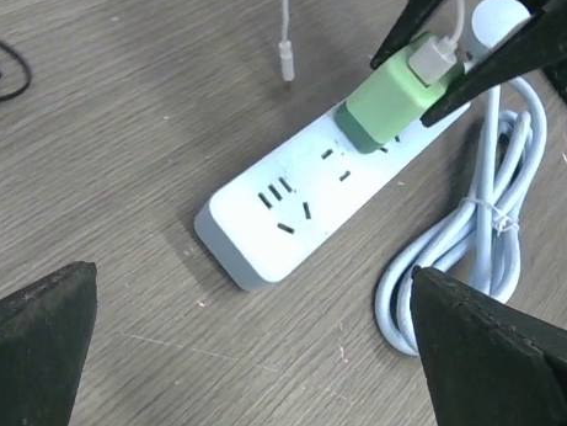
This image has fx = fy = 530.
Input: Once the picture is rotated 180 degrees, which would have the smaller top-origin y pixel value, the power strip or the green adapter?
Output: the power strip
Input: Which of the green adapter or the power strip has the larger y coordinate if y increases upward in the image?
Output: the green adapter
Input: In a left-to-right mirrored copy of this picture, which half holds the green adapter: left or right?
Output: left
